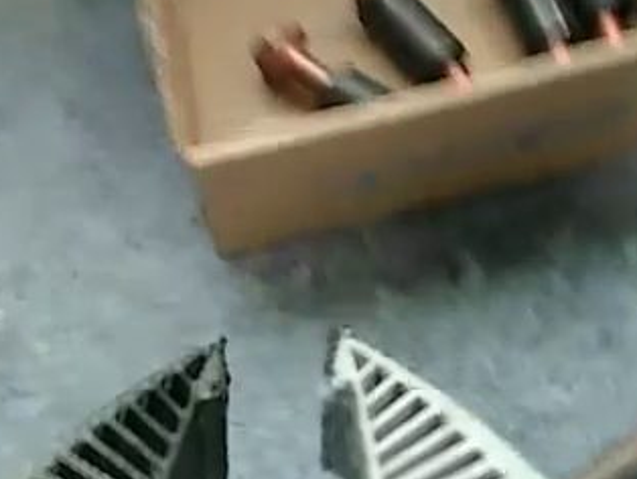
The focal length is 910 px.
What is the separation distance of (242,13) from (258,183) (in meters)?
0.10

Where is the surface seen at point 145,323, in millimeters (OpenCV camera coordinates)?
(-50, 24, 262)

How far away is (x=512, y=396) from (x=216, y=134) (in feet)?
0.40

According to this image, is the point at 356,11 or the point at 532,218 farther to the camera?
the point at 356,11

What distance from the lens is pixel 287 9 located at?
31.9 cm

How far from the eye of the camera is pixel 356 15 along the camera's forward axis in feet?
1.03

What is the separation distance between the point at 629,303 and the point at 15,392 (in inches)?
6.73

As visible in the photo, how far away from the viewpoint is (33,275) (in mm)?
274

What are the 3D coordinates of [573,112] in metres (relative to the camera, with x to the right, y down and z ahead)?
(0.068, -0.034, 0.249)

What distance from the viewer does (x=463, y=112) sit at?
236 millimetres

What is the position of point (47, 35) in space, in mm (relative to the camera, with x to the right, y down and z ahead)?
(-98, -74, 327)

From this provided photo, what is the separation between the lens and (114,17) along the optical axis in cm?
32.8

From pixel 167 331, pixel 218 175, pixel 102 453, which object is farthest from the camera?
pixel 167 331

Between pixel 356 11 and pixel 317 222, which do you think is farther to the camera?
pixel 356 11

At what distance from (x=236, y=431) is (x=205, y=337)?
0.03 metres

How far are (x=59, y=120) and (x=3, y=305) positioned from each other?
2.74 inches

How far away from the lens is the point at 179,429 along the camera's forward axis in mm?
110

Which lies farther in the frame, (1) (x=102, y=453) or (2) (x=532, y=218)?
(2) (x=532, y=218)

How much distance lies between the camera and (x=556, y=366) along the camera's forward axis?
244 mm

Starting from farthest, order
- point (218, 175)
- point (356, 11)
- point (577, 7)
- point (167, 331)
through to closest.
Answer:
point (356, 11) → point (577, 7) → point (167, 331) → point (218, 175)

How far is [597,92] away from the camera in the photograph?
24.4 centimetres

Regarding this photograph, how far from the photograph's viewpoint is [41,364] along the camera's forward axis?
0.26 metres

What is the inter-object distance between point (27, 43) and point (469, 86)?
0.572 ft
